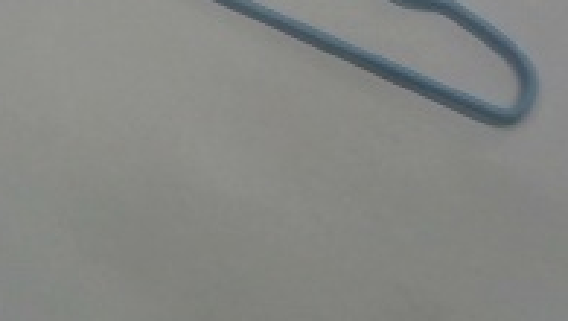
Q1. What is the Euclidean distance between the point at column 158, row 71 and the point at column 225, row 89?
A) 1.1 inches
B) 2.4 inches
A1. A

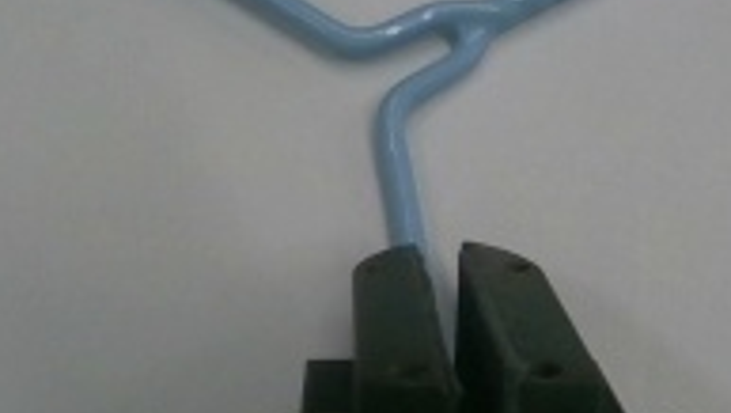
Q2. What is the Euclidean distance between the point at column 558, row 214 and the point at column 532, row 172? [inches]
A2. 0.3 inches

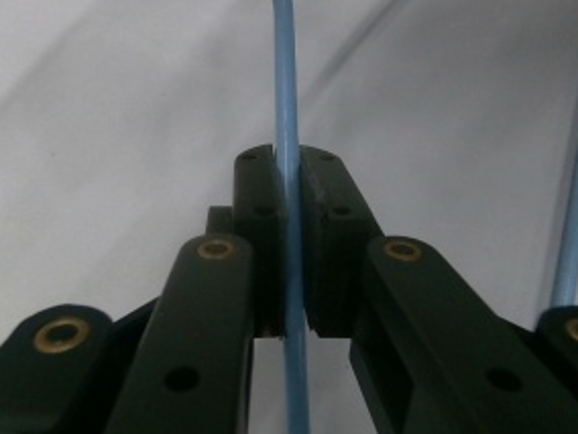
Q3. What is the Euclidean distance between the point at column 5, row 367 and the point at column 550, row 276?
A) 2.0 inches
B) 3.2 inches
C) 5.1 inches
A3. C

